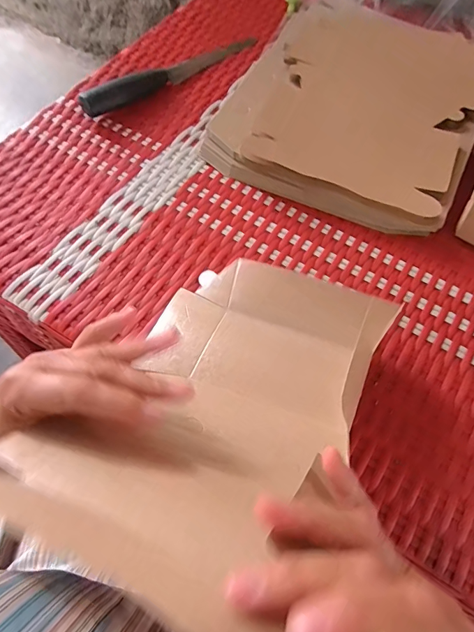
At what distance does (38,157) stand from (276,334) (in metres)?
0.312

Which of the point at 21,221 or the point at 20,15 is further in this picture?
the point at 20,15

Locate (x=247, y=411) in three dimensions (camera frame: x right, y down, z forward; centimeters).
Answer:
(0.7, 6.5, 26.5)

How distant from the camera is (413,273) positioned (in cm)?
38.0

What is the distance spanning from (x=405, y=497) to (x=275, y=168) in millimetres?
313

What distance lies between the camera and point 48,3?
66.65 inches

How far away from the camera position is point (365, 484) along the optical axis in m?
0.280

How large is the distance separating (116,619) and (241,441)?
0.135 m

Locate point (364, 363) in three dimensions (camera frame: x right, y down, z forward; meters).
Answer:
(0.093, 0.035, 0.293)

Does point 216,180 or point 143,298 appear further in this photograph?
point 216,180

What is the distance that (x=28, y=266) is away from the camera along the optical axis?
0.353m

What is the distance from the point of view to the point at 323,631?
10.8cm

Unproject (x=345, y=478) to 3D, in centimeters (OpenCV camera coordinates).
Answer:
(5.0, 7.4, 17.8)

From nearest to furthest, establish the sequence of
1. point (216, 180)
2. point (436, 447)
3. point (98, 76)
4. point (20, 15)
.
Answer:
point (436, 447) → point (216, 180) → point (98, 76) → point (20, 15)

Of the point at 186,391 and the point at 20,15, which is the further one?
the point at 20,15

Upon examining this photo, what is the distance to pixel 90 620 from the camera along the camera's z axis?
22.4 cm

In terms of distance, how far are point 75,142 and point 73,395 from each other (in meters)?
0.341

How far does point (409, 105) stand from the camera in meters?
0.452

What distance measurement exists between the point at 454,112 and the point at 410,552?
0.433 meters

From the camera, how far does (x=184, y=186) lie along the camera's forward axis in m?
0.417

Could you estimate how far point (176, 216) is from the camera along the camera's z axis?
397mm

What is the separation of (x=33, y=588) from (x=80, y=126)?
43.4cm

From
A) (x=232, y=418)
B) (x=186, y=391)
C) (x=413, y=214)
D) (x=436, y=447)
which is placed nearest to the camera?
(x=186, y=391)
